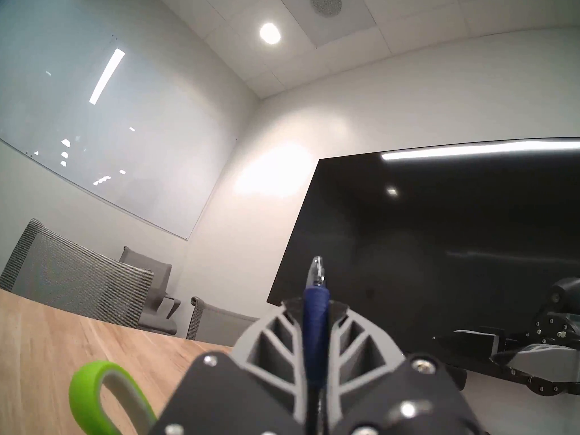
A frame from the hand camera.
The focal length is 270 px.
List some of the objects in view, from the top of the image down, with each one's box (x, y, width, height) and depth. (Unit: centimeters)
gray mesh chair: [120, 246, 61, 89], 198.4 cm
gray mesh chair: [186, 296, 72, 50], 102.7 cm

